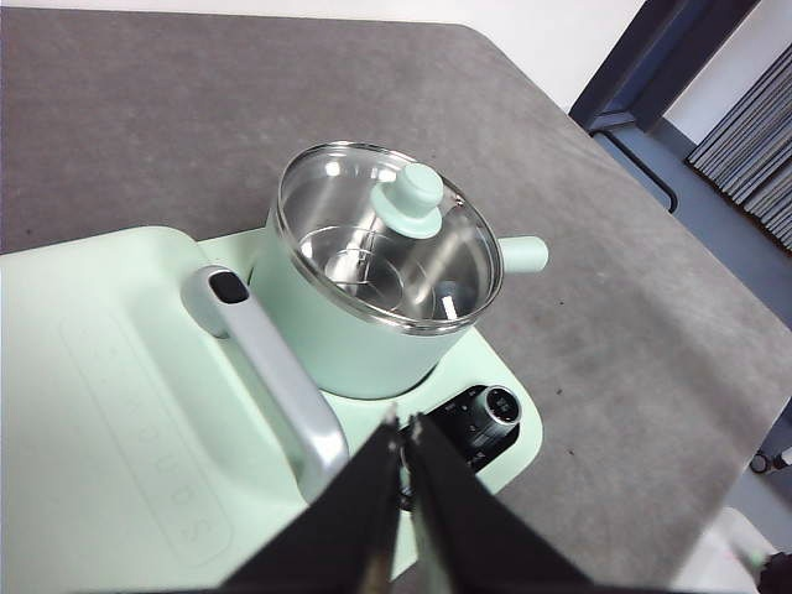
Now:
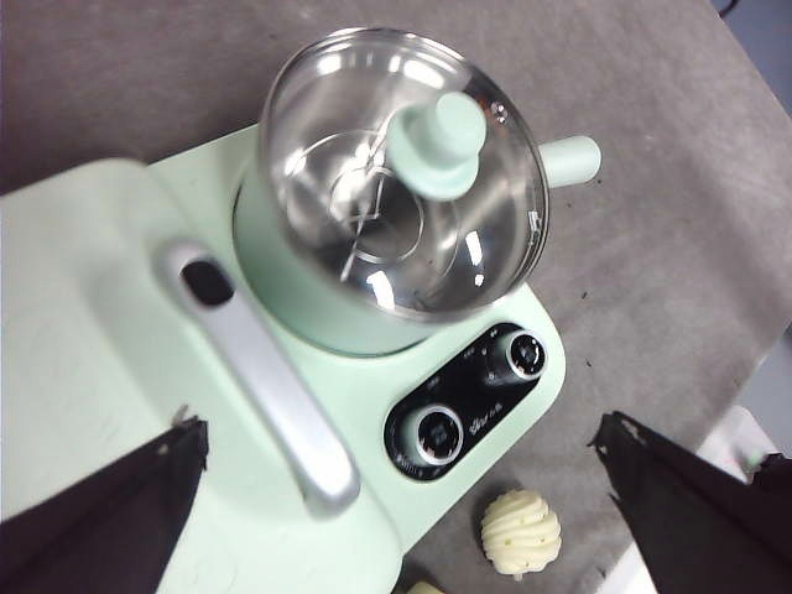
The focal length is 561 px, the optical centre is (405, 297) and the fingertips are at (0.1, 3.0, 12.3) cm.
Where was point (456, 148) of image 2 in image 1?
[421, 194]
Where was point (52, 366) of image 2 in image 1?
[94, 354]
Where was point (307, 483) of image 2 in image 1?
[303, 446]
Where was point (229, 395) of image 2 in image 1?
[239, 393]
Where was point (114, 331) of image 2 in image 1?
[147, 334]
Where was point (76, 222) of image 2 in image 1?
[125, 259]
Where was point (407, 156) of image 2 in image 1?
[388, 207]
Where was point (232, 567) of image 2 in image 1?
[229, 528]
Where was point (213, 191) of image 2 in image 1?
[232, 266]
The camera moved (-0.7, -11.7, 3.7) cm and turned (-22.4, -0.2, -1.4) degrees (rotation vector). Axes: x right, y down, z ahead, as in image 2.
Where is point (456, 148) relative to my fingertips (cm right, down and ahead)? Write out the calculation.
Match in image 1: (421, 194)
Lens distortion: small
Corrected for the turn = (421, 194) rotated by (22.4, 0.2, 1.4) degrees = (432, -64)
Disparity in y = -64 - 148 = -212 px
Pixels from centre = -64 - 297 = -361 px
Depth = (focal length * move down - pixels from centre * move ahead) / disparity = (561 * (-11.7) - (-361) * 3.7) / (-212) = (-6563.7 - (-1335.7)) / (-212) = -5228 / (-212) = 24.7 cm
Right of the camera = (x - centre x) * depth / focal length = (456 - 405) * 24.7 / 561 = 2.2 cm
Down from the camera = (y - centre y) * depth / focal length = (148 - 297) * 24.7 / 561 = -6.6 cm
From the fingertips = (right, down, depth) - fingertips = (2.2, -6.6, 24.7) - (0.1, 3.0, 12.3) = (2.1, -9.6, 12.4) cm
Between the fingers? no
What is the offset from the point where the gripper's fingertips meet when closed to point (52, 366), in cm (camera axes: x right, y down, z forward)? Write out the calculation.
Match in image 1: (94, 354)
Lens distortion: small
Corrected for the turn = (94, 354) rotated by (22.4, 0.2, 1.4) degrees = (85, 122)
Disparity in y = 122 - 366 = -244 px
Pixels from centre = 122 - 297 = -175 px
Depth = (focal length * move down - pixels from centre * move ahead) / disparity = (561 * (-11.7) - (-175) * 3.7) / (-244) = (-6563.7 - (-647.5)) / (-244) = -5916.2 / (-244) = 24.2 cm
Right of the camera = (x - centre x) * depth / focal length = (52 - 405) * 24.2 / 561 = -15.2 cm
Down from the camera = (y - centre y) * depth / focal length = (366 - 297) * 24.2 / 561 = 3.0 cm
From the fingertips = (right, down, depth) - fingertips = (-15.2, 3.0, 24.2) - (0.1, 3.0, 12.3) = (-15.3, 0.0, 11.9) cm
Between the fingers? no
